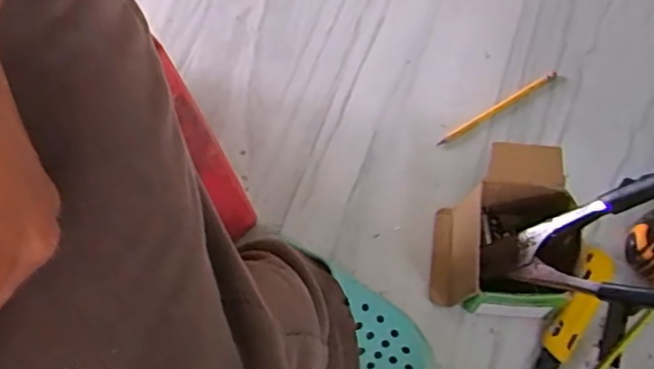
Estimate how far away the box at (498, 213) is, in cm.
69.3
